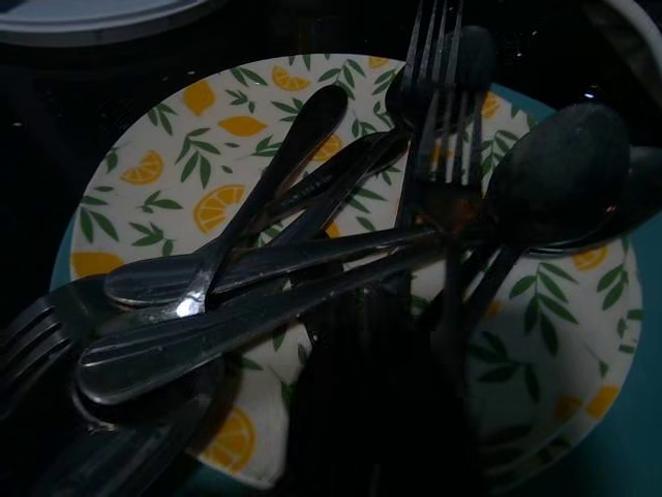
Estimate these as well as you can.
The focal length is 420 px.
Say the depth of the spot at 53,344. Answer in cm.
11.8
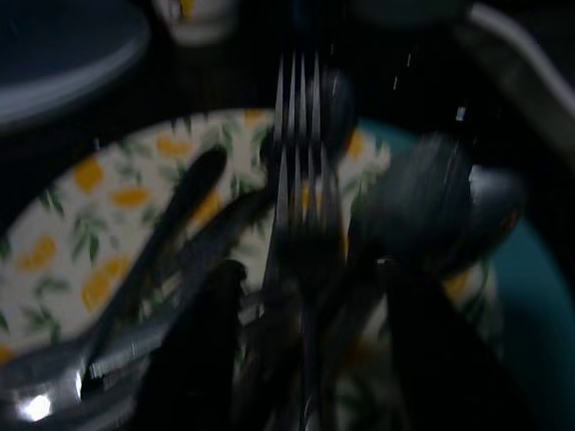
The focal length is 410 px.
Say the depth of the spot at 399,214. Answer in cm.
13.7
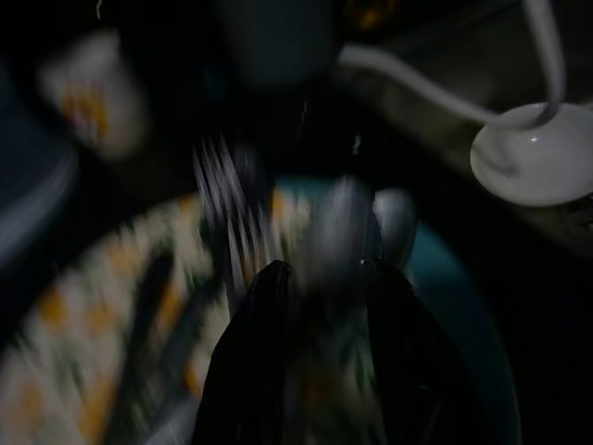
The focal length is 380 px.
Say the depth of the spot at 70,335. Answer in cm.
18.9
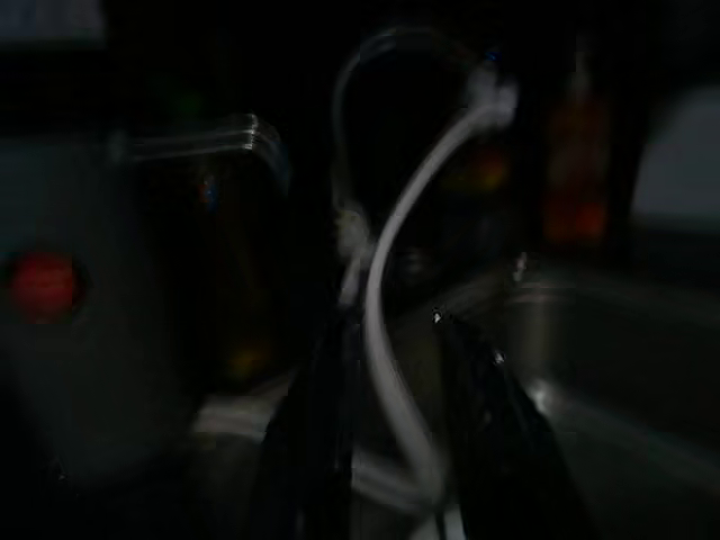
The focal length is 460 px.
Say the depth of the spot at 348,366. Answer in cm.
8.4
